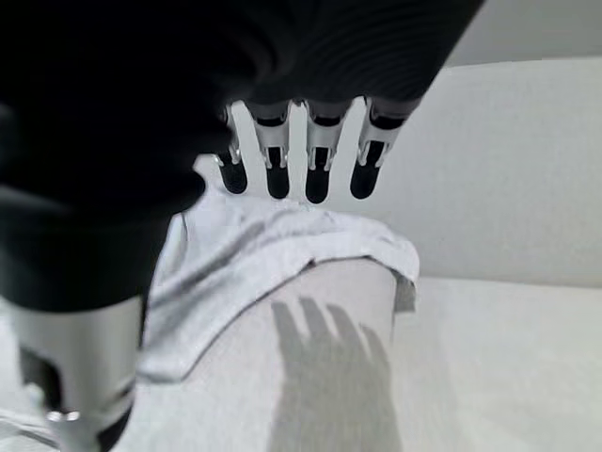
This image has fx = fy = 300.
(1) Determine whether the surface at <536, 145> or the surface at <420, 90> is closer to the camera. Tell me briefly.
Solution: Closer: the surface at <420, 90>
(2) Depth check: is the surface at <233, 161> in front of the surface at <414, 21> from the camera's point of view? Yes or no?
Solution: No.
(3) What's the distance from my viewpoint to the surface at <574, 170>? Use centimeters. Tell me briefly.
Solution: Roughly 41.2 centimeters from the viewpoint.
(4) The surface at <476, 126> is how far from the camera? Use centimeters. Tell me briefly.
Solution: Maybe 42.6 centimeters.
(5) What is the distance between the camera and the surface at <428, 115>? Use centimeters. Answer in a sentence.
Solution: The depth is 43.5 centimeters.
